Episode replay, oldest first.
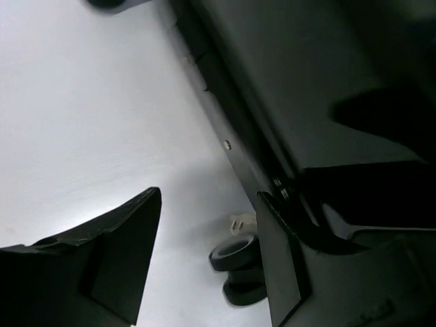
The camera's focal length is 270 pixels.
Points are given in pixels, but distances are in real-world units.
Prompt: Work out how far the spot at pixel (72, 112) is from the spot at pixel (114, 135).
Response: 2.1 inches

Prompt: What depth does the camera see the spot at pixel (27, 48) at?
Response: 11.4 inches

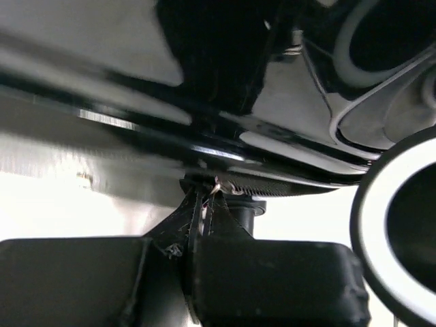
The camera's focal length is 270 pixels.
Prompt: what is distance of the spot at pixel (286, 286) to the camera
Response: 1.2 inches

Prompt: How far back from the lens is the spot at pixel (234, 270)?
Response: 1.2 inches

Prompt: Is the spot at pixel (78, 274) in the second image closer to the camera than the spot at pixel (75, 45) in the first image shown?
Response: yes

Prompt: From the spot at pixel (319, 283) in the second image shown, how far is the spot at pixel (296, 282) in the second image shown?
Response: 0.1 inches

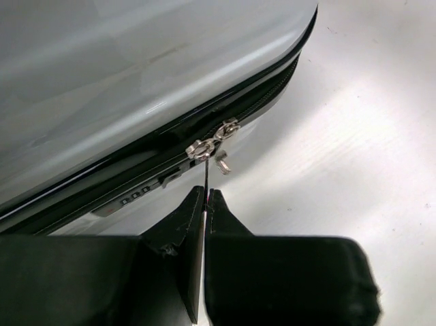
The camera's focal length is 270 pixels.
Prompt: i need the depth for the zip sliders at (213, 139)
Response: 5.5 inches

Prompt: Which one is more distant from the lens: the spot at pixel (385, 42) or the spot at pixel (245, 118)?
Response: the spot at pixel (385, 42)

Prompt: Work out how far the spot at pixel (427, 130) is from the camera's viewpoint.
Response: 11.3 inches

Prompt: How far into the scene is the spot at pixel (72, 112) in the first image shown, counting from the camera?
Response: 11.2 inches

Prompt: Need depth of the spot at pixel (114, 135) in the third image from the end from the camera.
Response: 11.2 inches

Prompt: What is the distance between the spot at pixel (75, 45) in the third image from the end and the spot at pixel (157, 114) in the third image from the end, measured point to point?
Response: 4.8 inches

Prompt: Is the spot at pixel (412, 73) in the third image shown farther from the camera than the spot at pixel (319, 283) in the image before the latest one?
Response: yes

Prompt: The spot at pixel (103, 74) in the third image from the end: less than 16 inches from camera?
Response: yes

